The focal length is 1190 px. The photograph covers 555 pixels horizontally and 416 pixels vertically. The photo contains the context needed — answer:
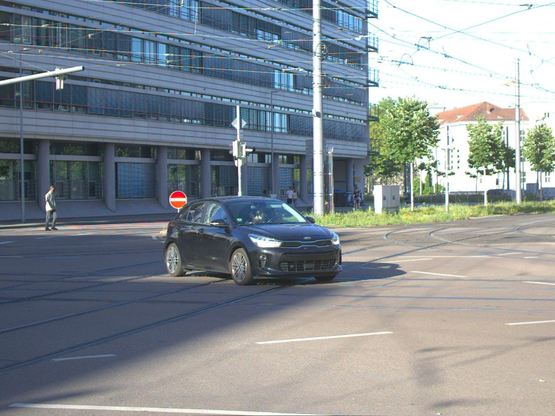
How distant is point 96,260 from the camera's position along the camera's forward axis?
2637 centimetres

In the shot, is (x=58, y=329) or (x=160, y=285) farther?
(x=160, y=285)

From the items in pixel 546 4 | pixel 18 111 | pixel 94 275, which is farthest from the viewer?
pixel 18 111

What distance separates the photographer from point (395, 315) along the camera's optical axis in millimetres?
14247

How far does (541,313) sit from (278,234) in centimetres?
596

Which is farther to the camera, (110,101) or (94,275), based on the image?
(110,101)

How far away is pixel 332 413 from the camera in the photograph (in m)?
8.04

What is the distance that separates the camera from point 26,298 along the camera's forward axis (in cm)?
1748

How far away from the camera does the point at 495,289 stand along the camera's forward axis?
57.5 feet

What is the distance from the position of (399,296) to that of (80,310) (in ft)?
14.8

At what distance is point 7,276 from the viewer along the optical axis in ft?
71.2

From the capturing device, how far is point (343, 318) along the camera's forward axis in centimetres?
1393

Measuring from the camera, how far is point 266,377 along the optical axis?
380 inches

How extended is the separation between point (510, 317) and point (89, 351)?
16.8 feet

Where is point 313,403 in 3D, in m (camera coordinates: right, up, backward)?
(0.25, -1.36, -8.36)

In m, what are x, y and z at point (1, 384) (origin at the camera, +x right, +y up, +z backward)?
(-2.19, -1.39, -9.47)

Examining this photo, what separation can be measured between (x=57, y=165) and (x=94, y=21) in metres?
8.28

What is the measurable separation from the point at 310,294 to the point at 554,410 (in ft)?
31.0

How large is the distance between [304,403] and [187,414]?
870 mm

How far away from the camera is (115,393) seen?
8.96m

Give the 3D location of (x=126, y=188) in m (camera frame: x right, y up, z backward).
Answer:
(-8.70, 1.14, -68.24)

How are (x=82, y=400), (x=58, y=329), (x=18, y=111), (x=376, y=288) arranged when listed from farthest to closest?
(x=18, y=111) → (x=376, y=288) → (x=58, y=329) → (x=82, y=400)

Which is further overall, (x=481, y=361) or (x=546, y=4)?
(x=546, y=4)
